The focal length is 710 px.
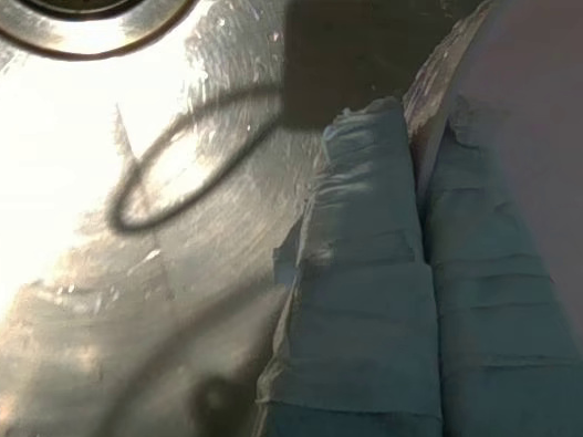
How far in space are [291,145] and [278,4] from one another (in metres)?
0.07

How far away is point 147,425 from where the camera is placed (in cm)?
36.6

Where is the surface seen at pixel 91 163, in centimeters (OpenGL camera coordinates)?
(-9.1, 2.6, -33.3)

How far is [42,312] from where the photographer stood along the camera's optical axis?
34.8 cm

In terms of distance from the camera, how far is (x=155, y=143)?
33.3cm

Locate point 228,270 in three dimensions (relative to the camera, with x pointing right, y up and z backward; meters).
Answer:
(-0.030, -0.025, -0.348)

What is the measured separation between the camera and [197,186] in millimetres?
338

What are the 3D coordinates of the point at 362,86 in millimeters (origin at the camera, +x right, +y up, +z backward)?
(34, 63, -334)

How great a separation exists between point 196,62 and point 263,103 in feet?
0.12

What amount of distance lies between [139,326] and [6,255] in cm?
7.0

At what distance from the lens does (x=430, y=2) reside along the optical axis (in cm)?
32.5

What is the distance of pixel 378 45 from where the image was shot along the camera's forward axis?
1.080 feet

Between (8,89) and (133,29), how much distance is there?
62 mm

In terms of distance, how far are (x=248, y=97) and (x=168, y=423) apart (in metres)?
0.17

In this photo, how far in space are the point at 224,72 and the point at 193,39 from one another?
0.067 feet

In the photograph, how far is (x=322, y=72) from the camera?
0.33m

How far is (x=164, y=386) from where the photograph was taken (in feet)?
1.19

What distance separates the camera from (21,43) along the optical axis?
0.32 m
